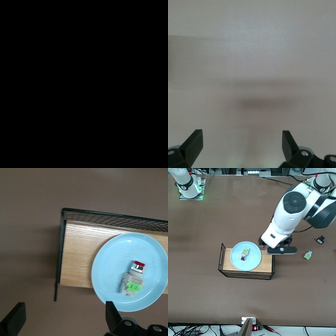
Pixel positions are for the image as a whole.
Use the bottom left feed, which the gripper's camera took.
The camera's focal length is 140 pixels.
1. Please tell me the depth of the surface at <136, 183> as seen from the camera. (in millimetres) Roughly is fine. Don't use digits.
Four hundred seventy-nine millimetres
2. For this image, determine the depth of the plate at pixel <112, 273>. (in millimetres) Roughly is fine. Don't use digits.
Three hundred twenty-six millimetres
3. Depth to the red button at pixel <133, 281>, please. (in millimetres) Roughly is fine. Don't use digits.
Three hundred seventeen millimetres
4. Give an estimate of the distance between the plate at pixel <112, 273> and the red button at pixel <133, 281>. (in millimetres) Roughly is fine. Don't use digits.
Fifty-one millimetres
